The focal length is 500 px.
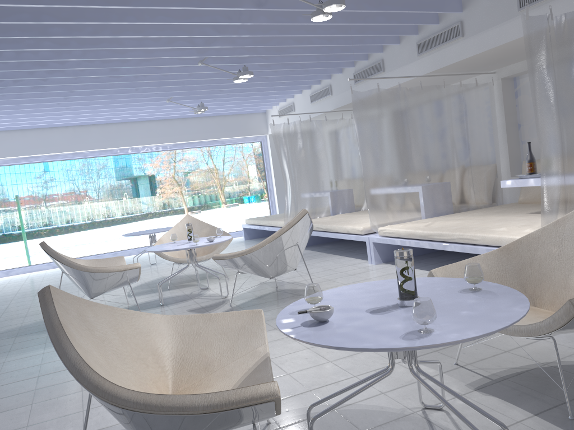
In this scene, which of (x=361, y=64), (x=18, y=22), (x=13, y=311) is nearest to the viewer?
(x=18, y=22)

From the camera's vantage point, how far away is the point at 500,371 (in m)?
2.30

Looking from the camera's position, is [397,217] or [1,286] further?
[1,286]

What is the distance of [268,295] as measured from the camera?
449 cm

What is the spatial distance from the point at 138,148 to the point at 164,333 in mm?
7851

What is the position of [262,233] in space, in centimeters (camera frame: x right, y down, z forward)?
(-48, 35, 947)

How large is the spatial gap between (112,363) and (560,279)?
1.98 m

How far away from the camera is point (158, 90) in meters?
6.91

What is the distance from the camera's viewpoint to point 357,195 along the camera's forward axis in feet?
25.6

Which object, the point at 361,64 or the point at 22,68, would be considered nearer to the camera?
the point at 22,68

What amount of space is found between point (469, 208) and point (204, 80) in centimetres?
384

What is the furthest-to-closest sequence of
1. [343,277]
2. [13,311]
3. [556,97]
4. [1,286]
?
[1,286] > [13,311] > [343,277] > [556,97]

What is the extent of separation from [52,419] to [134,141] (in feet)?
24.1

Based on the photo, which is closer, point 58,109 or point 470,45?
point 470,45

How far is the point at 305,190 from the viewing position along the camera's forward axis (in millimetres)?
7446

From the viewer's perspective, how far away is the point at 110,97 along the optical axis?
6.99 metres

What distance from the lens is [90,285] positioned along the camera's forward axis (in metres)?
4.19

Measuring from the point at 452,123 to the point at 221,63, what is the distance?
2771 mm

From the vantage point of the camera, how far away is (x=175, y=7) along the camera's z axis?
3879mm

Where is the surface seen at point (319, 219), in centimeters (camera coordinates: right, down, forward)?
(45, 7, 695)

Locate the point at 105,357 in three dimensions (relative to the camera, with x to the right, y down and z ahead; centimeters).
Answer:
(-61, 48, 166)

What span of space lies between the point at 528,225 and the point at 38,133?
309 inches

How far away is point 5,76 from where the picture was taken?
17.3 ft
